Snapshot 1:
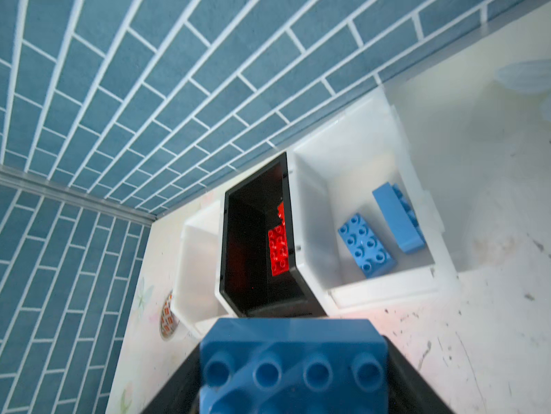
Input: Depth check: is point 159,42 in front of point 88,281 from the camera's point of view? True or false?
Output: True
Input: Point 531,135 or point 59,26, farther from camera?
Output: Point 59,26
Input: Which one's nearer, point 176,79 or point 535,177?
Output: Point 535,177
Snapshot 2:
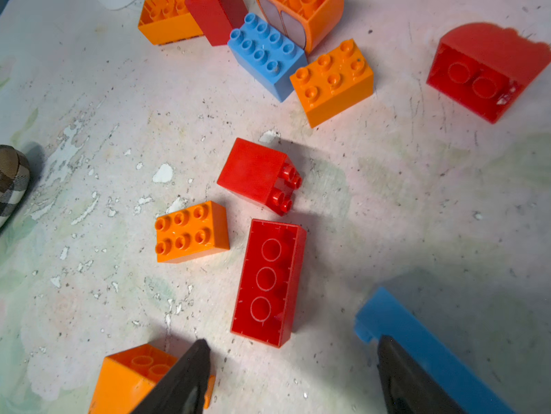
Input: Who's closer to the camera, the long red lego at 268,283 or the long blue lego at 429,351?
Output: The long blue lego
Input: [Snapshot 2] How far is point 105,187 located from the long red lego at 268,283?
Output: About 0.198 meters
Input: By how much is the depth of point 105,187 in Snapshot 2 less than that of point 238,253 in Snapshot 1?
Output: 0.088 meters
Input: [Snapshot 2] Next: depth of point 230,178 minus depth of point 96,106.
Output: About -0.124 meters
